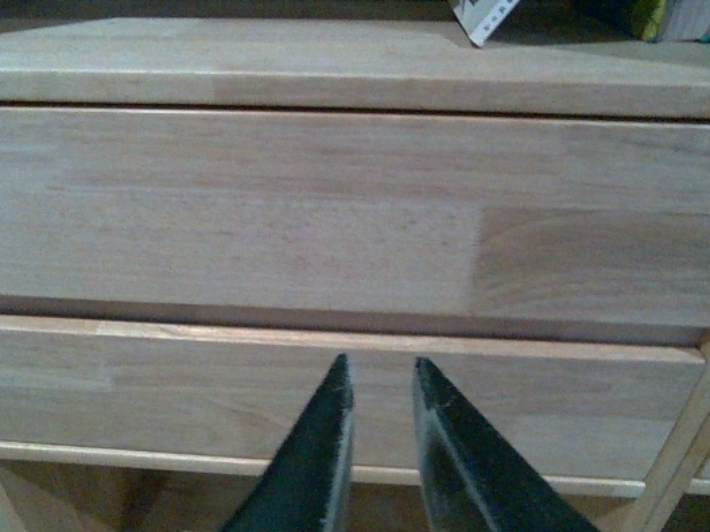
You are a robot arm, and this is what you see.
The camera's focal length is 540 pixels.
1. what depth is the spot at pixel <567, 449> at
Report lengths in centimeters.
The depth is 42.7 cm.
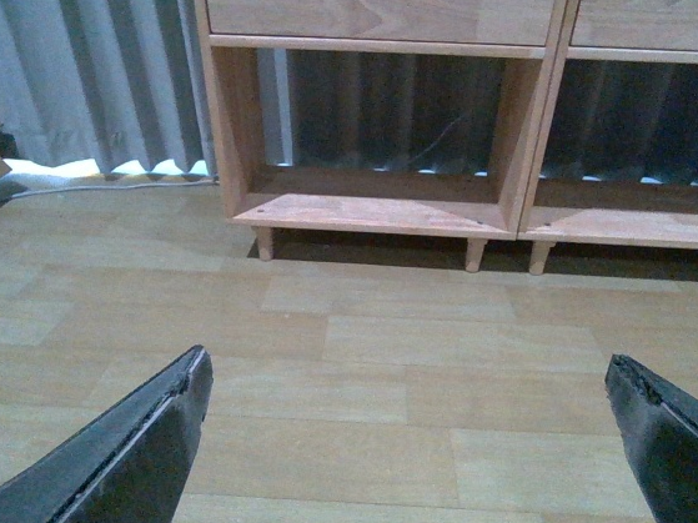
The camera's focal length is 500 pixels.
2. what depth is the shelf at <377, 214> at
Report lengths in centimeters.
The depth is 108.2 cm.
